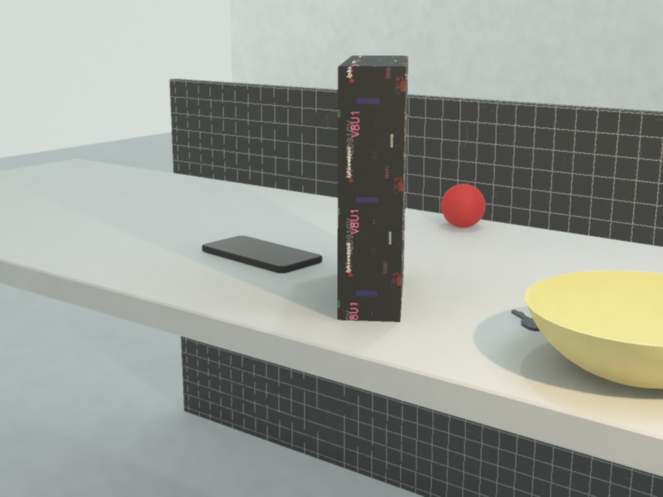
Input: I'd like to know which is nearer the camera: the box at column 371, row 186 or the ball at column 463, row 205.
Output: The box
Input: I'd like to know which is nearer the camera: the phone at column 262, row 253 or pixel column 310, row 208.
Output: The phone at column 262, row 253
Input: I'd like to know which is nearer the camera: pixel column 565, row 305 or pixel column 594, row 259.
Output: Pixel column 565, row 305
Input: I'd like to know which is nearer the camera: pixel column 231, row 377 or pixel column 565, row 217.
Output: Pixel column 565, row 217
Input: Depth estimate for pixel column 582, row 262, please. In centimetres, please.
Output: 104.1 cm
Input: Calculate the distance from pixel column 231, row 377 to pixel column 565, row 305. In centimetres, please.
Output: 127.1 cm
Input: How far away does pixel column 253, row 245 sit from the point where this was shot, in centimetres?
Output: 108.3 cm
